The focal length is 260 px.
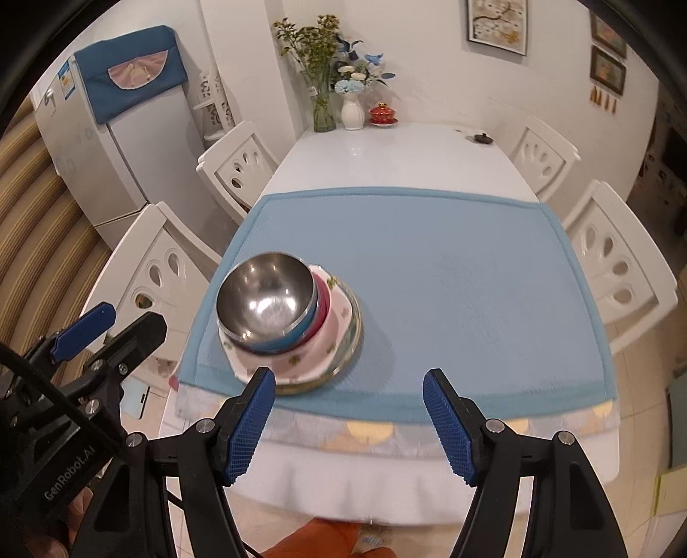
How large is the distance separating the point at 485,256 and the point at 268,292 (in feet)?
1.202

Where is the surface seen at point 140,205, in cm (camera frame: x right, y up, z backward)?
(-76.9, 37.3, -71.7)

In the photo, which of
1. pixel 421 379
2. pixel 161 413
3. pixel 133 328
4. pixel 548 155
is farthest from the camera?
pixel 161 413

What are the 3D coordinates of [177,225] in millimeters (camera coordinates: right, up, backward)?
(-373, 177, -480)

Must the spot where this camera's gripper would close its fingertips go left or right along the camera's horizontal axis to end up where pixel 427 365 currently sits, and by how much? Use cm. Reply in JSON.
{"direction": "right", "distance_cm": 10.4}

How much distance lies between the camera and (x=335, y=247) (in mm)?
463

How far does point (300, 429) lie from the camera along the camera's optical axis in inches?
11.83

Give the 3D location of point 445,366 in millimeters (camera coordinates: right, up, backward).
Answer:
(129, -80, -322)

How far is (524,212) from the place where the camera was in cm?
47.3

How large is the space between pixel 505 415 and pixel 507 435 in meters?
0.273

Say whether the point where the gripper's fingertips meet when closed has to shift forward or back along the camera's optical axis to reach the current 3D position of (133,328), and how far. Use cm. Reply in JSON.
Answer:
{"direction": "back", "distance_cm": 3.7}

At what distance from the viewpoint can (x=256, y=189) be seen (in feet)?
2.356

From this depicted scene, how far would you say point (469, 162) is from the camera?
636mm

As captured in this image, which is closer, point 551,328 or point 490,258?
point 551,328

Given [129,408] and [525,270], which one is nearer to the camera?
[525,270]

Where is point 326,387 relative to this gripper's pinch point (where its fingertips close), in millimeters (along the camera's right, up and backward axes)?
(-26, -67, -194)

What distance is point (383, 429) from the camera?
289 mm

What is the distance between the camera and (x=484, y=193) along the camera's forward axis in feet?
1.766

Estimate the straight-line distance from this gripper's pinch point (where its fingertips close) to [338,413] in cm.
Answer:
19.8

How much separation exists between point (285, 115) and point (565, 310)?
0.994 m

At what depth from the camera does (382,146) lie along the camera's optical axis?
0.723 meters

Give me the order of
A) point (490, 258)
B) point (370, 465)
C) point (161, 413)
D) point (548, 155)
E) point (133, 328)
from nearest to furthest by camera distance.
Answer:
1. point (133, 328)
2. point (370, 465)
3. point (490, 258)
4. point (548, 155)
5. point (161, 413)

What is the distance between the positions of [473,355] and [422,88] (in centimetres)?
99.6

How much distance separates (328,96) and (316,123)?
126 millimetres

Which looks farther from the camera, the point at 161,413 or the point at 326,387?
the point at 161,413

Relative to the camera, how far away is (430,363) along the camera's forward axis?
32.7 cm

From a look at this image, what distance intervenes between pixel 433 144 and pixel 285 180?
19.46 inches
